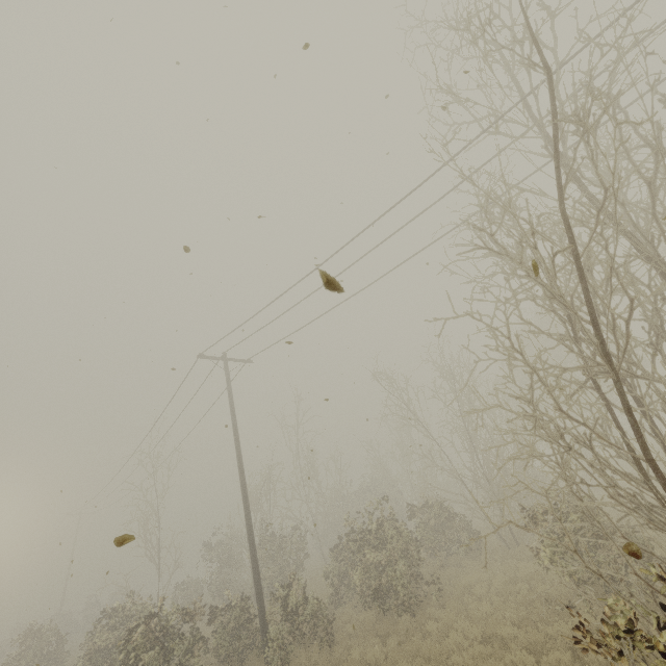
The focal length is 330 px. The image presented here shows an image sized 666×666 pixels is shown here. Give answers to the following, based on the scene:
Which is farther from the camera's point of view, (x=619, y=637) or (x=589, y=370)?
(x=589, y=370)

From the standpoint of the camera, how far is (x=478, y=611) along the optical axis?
9961 millimetres

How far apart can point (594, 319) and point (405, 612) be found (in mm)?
12631

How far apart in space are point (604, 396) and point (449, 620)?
9.11m

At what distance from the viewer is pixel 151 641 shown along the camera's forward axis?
10.4m

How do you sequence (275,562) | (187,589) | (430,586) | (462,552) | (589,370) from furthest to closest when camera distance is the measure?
1. (187,589)
2. (275,562)
3. (462,552)
4. (430,586)
5. (589,370)

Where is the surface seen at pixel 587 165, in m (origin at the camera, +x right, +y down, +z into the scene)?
(7.25, -4.76, 9.49)

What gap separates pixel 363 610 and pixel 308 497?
47.9 feet

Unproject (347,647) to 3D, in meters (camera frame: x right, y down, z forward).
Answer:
(0.46, 10.24, 10.83)

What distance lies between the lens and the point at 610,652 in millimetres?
3676

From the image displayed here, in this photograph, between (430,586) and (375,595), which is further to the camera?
(430,586)

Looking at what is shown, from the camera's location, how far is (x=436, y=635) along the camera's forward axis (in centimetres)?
965

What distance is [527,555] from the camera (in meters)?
13.2

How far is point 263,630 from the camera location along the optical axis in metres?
11.7

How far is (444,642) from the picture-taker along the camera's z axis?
9.31 metres

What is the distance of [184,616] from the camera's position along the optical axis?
10.9 meters

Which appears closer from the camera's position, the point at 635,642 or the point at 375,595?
the point at 635,642

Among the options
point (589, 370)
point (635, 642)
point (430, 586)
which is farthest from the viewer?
point (430, 586)

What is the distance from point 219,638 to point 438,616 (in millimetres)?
7748

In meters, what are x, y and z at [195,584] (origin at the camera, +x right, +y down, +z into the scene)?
(-10.31, 18.80, 24.91)

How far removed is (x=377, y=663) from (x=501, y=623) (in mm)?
3606

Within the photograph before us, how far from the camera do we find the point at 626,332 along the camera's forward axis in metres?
3.96

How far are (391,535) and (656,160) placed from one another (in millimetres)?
13954
